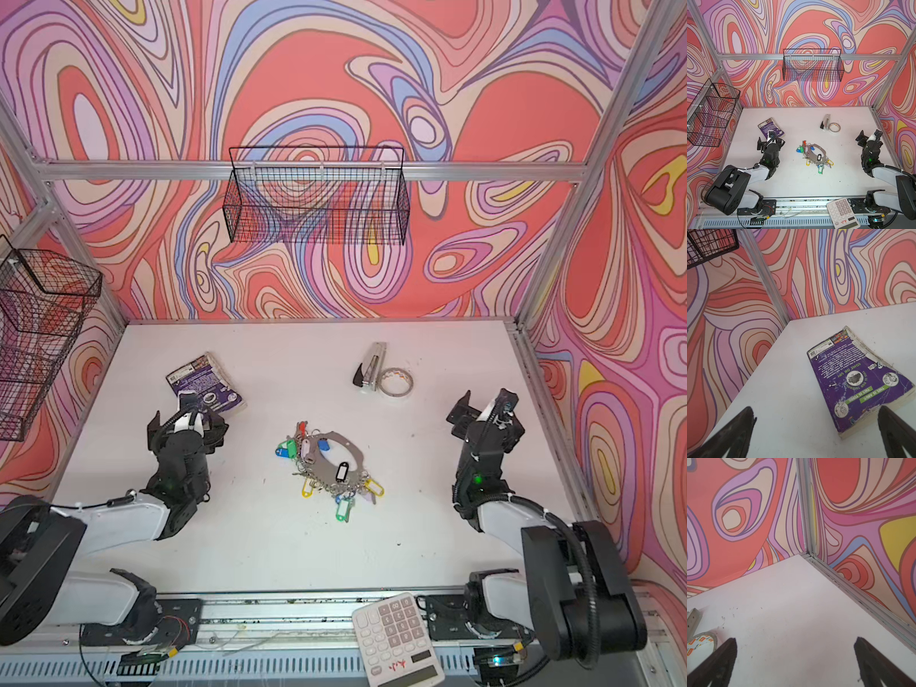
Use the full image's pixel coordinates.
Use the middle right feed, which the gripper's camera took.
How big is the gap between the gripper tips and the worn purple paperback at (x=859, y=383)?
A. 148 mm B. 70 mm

A

